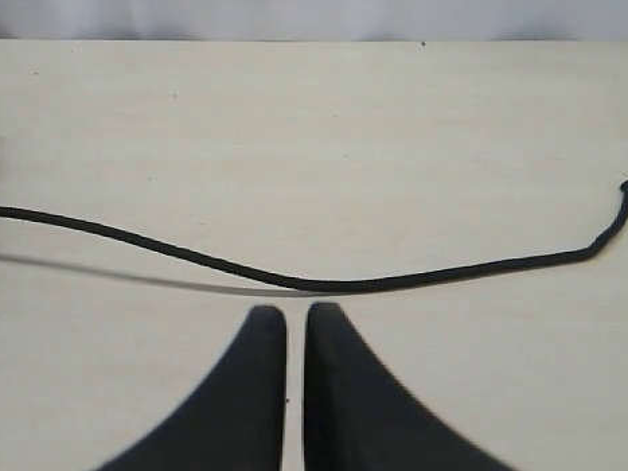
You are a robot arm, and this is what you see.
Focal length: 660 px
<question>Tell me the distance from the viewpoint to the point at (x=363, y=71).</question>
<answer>The camera is 65.4 cm from the point at (x=363, y=71).</answer>
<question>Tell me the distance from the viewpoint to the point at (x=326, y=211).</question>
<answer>The camera is 47.3 cm from the point at (x=326, y=211).</answer>
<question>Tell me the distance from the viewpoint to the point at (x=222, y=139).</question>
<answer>The camera is 54.5 cm from the point at (x=222, y=139).</answer>
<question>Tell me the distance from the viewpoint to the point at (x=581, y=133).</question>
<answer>The camera is 56.8 cm from the point at (x=581, y=133).</answer>
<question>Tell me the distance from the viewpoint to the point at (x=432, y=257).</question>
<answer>The camera is 43.8 cm from the point at (x=432, y=257).</answer>
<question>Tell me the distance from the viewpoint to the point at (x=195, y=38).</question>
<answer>The camera is 71.0 cm from the point at (x=195, y=38).</answer>
